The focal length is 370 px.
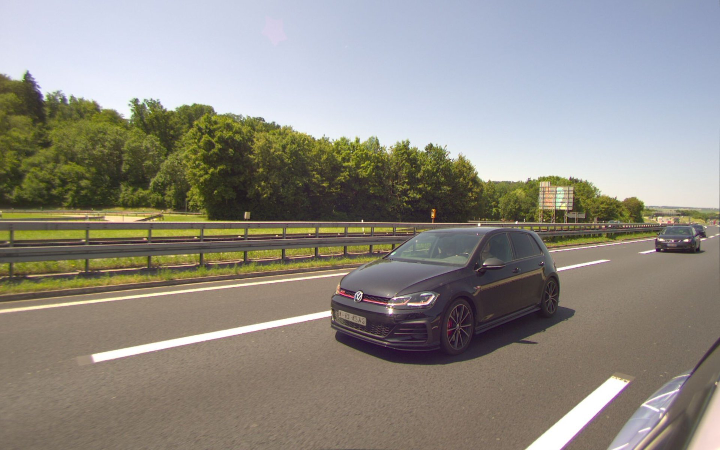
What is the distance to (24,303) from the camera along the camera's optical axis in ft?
22.5

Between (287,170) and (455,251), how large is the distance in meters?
42.2

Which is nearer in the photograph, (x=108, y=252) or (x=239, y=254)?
(x=108, y=252)

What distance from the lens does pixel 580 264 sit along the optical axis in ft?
44.5

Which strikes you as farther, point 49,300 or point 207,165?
point 207,165

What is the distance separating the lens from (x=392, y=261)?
217 inches

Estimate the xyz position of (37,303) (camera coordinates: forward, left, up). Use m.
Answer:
(6.73, 5.74, -1.43)

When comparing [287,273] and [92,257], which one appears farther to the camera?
[287,273]

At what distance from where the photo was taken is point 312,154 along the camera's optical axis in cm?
4767

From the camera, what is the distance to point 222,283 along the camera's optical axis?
9045 millimetres

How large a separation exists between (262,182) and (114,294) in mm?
37174

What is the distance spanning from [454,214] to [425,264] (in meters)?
56.0

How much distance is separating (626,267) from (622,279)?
11.7 ft

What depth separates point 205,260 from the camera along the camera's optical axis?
36.5 ft

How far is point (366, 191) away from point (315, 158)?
8769 mm

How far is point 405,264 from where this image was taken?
5.16m

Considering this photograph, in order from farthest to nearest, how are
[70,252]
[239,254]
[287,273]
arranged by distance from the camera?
[239,254] → [287,273] → [70,252]

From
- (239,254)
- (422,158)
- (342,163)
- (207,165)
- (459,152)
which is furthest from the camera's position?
(459,152)

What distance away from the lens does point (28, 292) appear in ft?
24.4

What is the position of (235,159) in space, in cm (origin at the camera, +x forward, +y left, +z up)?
(4434, 1426, 697)

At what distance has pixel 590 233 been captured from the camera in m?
32.2

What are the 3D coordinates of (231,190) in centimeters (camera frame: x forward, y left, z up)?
(4915, 1632, 381)

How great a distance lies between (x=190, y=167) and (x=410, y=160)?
3023 cm
